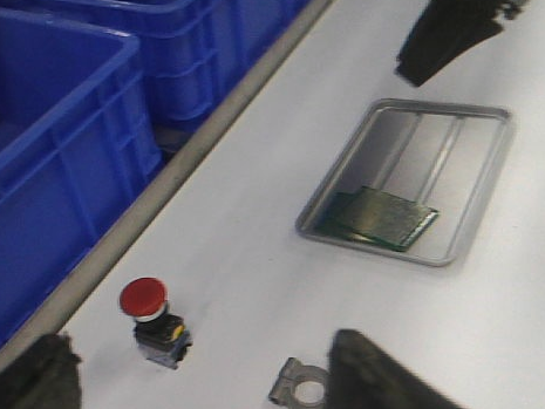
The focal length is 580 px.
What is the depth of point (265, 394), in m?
0.425
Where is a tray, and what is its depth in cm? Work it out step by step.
Position in the image: (434, 155)
Endpoints: (339, 159), (490, 192)
Size in the image = √((490 − 339)² + (192 − 159)²) = 155 px
Real size ≈ 14.0 cm
Depth = focal length × real size ÷ size in the image = 580 × 14.0 ÷ 155 = 52.4 cm
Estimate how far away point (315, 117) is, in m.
0.654
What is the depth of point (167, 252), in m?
0.556
